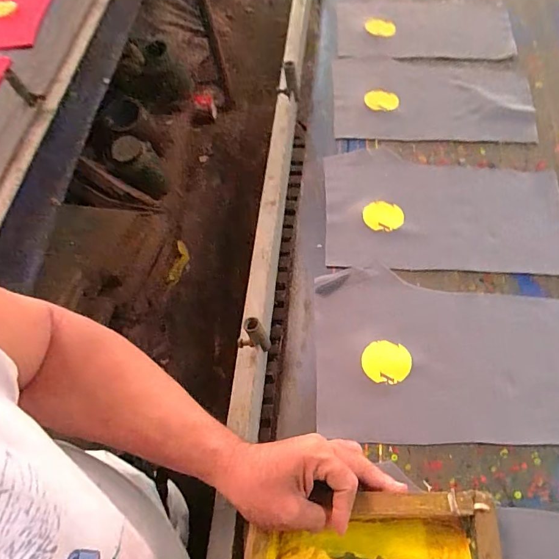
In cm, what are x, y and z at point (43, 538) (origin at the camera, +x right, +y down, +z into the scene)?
(-14.7, 16.6, 26.0)

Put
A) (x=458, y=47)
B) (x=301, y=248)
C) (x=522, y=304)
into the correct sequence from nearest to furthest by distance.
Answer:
(x=522, y=304), (x=301, y=248), (x=458, y=47)

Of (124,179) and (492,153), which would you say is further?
(124,179)

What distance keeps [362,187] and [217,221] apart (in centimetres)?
130.0

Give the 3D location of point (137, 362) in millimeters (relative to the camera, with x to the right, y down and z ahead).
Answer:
(-137, 86, 420)

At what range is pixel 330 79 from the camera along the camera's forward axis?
2.719 feet

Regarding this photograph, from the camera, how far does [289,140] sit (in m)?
0.754

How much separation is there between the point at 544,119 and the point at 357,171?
348 mm

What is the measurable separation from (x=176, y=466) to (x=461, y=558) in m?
0.299

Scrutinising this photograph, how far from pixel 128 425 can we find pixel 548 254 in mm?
565

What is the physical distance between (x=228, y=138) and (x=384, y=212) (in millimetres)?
1708

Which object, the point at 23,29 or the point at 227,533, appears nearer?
the point at 227,533

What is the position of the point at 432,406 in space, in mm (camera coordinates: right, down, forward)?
(182, 151, 435)

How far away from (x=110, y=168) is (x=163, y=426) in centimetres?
167.4

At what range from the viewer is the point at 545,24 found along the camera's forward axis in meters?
0.836

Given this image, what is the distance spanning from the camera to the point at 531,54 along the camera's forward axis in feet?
2.546

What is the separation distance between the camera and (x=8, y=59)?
93.3 centimetres

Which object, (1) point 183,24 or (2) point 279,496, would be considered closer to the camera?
(2) point 279,496

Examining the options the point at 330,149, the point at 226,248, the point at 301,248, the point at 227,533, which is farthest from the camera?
the point at 226,248

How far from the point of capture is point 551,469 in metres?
0.377

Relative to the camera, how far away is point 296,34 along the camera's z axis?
3.198 ft

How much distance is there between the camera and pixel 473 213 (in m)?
0.577

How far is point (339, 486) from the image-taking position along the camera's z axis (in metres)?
0.341
